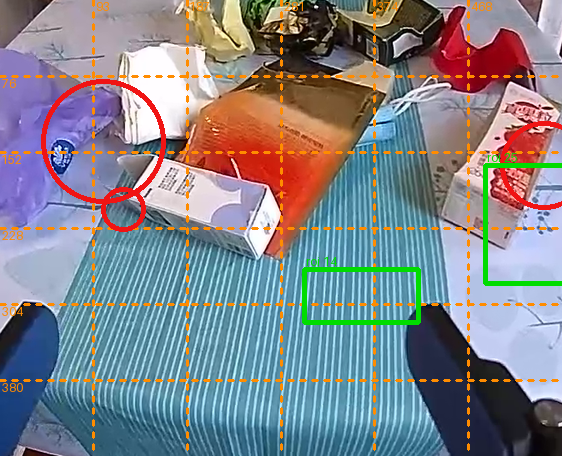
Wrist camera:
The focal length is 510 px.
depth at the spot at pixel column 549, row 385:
10.3 inches
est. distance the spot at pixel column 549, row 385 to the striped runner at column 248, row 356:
7.0 inches
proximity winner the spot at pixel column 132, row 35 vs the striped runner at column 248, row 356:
the striped runner at column 248, row 356
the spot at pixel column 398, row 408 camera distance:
10.3 inches
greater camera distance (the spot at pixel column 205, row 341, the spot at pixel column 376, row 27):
the spot at pixel column 376, row 27
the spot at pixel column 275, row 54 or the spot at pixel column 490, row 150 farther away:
the spot at pixel column 275, row 54
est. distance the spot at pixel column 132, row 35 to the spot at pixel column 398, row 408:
20.2 inches
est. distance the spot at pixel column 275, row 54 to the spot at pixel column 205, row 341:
13.1 inches
